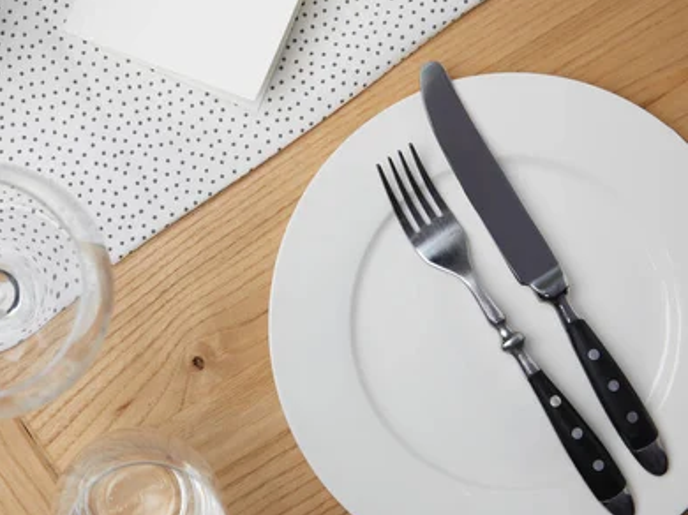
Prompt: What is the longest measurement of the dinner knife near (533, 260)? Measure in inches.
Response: Approximately 8.2 inches.

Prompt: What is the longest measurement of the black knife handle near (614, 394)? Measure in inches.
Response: Approximately 3.5 inches.

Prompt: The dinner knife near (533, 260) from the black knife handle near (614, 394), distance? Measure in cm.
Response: Approximately 6.8 centimetres.

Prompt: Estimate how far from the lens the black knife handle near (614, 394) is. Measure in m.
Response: Approximately 0.730 metres.

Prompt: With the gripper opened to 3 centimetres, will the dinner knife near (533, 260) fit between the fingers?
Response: Yes.

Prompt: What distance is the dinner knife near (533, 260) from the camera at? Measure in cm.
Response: Approximately 73.9 centimetres.

